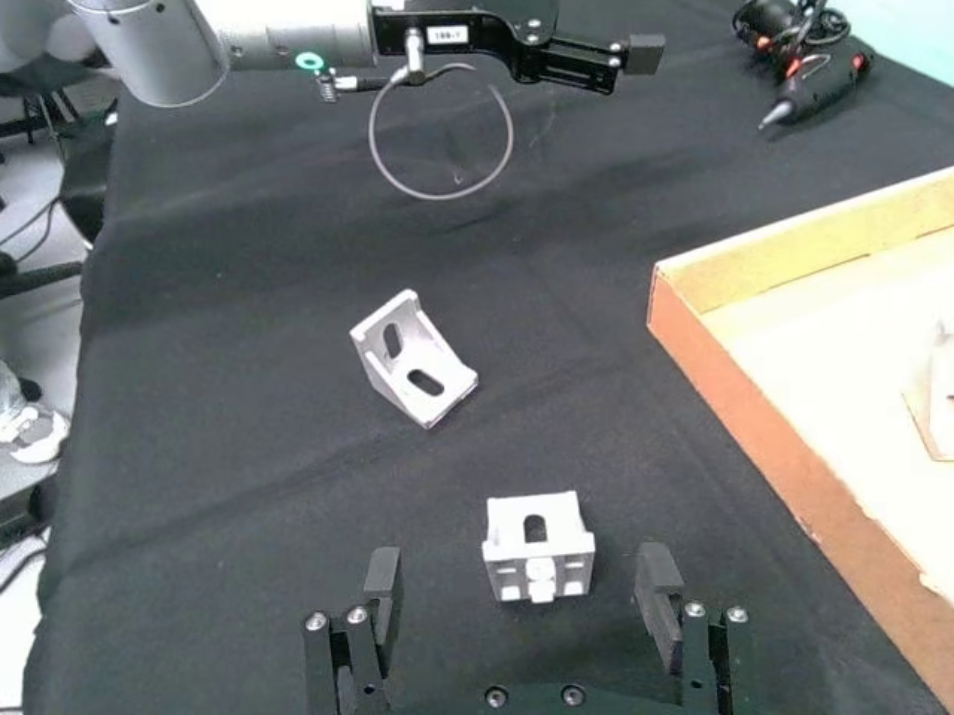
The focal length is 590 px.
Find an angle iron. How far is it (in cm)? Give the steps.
Pixel: (538, 547)
Edge pixels: (482, 554), (594, 543)
Span in the image = sqrt((594 - 482)**2 + (554 - 543)**2) = 113 px
Actual span ~ 3.5 cm
Depth = focal length * actual span / span in the image = 590 * 3.5 / 113 = 18.3 cm
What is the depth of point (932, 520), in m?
0.217
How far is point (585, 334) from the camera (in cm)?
29.4
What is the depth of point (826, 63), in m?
0.399
